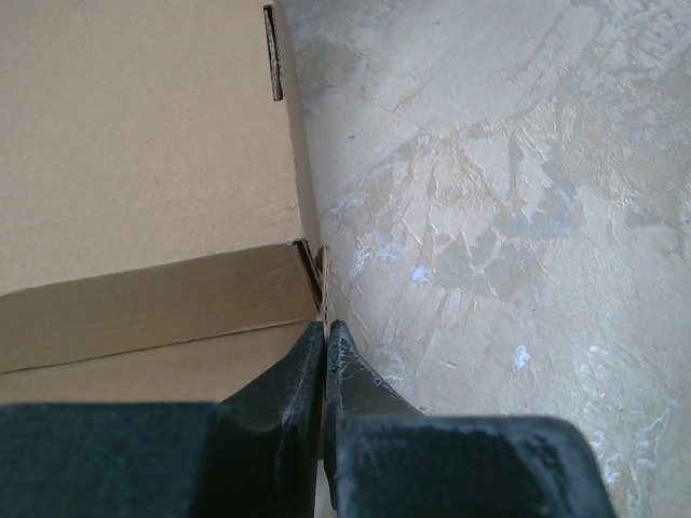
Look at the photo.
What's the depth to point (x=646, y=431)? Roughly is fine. 16 cm
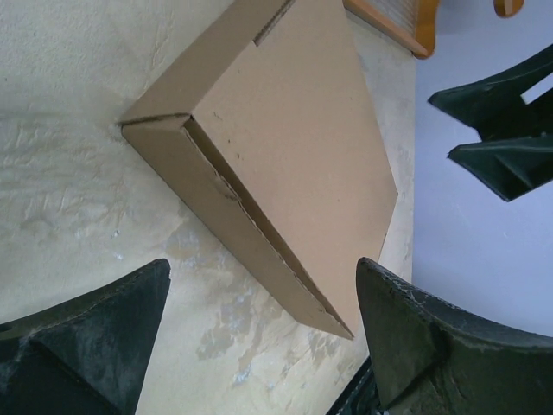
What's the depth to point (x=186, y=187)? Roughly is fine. 20 cm
